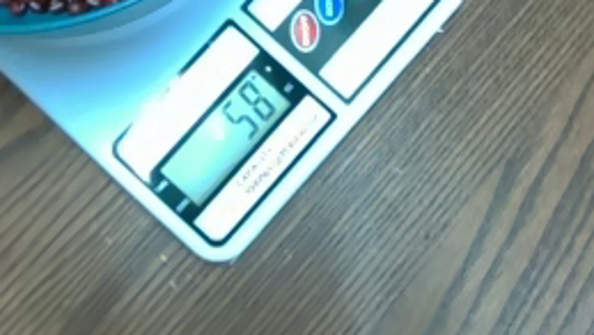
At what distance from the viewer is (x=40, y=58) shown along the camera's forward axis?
0.906 ft

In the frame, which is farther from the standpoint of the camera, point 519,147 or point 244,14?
point 519,147

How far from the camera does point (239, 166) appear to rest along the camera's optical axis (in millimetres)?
282

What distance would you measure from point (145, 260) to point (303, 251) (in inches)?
2.43

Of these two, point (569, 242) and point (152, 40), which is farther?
point (569, 242)

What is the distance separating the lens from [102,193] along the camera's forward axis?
0.294 meters

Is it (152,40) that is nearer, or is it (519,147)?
(152,40)

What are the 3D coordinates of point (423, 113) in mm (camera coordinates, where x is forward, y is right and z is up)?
(304, 50, 22)

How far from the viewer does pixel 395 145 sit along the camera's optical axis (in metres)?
0.302

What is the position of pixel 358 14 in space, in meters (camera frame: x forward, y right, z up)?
(0.288, 0.024, 0.060)

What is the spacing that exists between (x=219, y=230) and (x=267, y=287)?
0.032 metres

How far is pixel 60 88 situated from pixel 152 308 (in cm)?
9.1

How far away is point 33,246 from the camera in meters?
0.291

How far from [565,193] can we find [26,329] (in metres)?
0.217

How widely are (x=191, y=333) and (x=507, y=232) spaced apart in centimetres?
12.9

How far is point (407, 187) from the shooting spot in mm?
301

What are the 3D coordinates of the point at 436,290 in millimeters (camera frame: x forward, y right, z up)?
(299, 53, -46)

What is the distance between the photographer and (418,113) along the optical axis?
0.997 feet

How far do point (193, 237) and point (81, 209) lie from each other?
0.163 feet

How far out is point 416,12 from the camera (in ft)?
0.955

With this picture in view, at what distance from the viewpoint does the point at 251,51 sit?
282 millimetres
